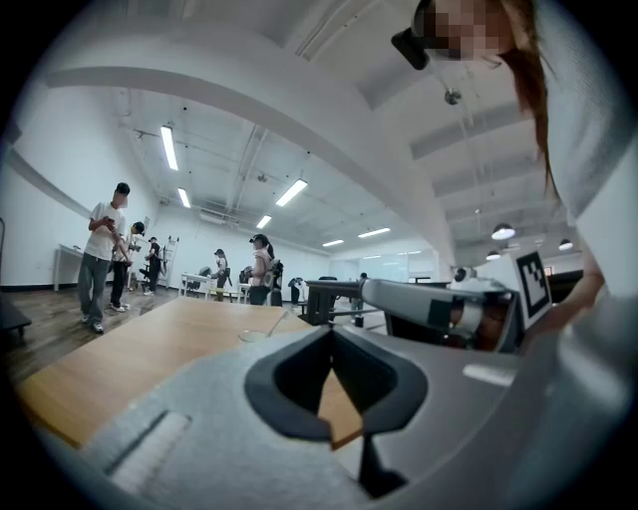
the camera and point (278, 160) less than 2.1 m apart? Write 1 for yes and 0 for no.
0
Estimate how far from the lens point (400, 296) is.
Its depth is about 0.10 m.
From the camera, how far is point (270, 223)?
The depth is 5.06 m.
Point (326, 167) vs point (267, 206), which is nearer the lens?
That's point (326, 167).
